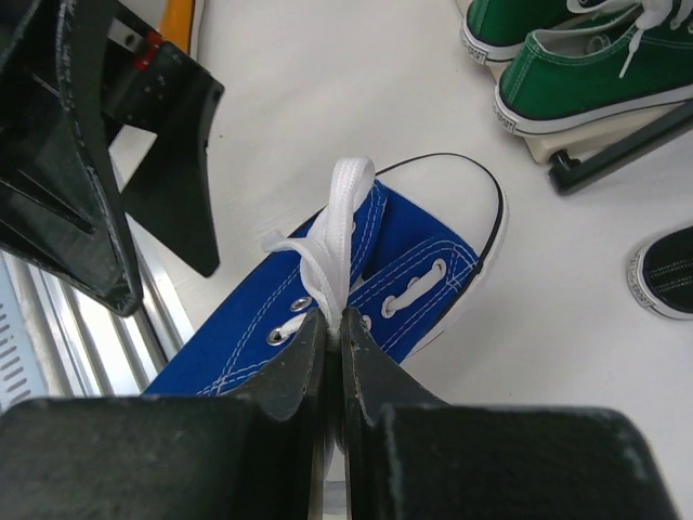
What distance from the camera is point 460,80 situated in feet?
1.35

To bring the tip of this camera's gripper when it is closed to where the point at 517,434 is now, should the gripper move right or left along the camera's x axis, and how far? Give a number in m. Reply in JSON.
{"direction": "right", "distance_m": 0.017}

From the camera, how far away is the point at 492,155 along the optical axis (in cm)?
38.2

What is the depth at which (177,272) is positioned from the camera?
37.8 cm

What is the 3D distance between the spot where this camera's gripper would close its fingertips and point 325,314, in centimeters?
1.5

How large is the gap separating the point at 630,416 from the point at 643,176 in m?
0.20

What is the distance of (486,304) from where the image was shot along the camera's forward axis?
0.34 m

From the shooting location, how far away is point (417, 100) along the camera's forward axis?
409mm

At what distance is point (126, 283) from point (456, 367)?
245 millimetres

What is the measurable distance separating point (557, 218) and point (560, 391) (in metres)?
0.14

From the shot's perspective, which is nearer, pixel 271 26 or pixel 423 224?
pixel 423 224

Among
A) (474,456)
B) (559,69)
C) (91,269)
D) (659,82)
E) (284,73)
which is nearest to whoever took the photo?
(474,456)

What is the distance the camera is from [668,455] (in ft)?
0.97

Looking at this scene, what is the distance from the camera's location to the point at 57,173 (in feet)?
0.53

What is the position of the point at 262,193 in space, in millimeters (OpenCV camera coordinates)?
(-78, -65, 394)

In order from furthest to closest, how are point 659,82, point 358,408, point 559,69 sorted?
point 659,82, point 559,69, point 358,408

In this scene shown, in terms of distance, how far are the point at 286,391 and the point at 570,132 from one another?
35.9cm

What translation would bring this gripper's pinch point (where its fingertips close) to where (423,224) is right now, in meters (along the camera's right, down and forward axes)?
(0.037, -0.037, 0.036)

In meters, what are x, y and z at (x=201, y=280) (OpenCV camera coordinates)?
(-0.127, 0.014, 0.373)

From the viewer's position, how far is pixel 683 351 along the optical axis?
1.032 feet

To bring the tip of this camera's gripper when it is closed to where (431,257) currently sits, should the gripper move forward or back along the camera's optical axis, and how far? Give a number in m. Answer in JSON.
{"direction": "forward", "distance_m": 0.027}

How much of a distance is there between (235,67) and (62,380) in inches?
13.43

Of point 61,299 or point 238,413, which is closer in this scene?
point 238,413

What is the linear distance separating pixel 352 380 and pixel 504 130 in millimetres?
364

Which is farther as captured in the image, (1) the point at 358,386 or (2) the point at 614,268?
(2) the point at 614,268

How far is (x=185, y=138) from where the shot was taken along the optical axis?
0.26m

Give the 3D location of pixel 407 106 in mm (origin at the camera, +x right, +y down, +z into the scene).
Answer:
(59, -151, 407)
